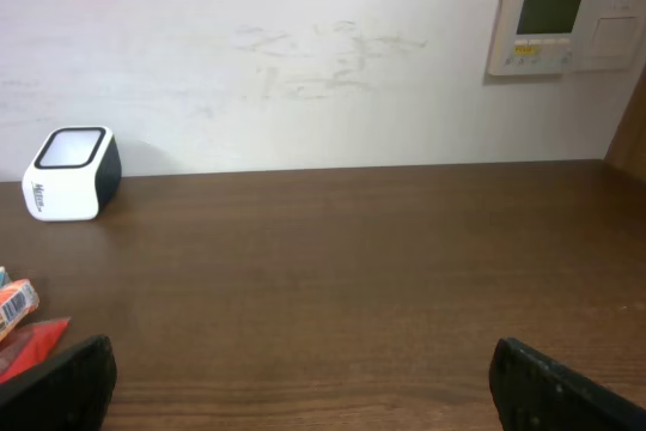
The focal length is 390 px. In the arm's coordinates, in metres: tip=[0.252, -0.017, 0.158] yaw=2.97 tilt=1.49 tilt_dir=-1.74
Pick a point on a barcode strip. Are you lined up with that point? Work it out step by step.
Barcode strip: pixel (12, 307)
Where the gripper would land if lowered straight down: below the picture
Gap right in the picture ≈ -0.214 m
Gap up in the picture ≈ 0.145 m
Picture right, in the arm's axes = (cos(yaw), sin(yaw)) = (cos(2.97), sin(2.97)) = (-0.985, 0.171)
Picture up, in the arm's axes = (-sin(yaw), cos(yaw)) = (-0.171, -0.985)
Move = gap right * picture right + gap up * picture up = -0.214 * (-0.985, 0.171) + 0.145 * (-0.171, -0.985) = (0.186, -0.179) m
Goal = tip + move = (0.252, -0.017) + (0.186, -0.179) = (0.438, -0.196) m
Distance to move = sqrt(0.186^2 + (-0.179)^2) = 0.258 m
Lined up (within 0.02 m)? 0.258 >= 0.02, so no
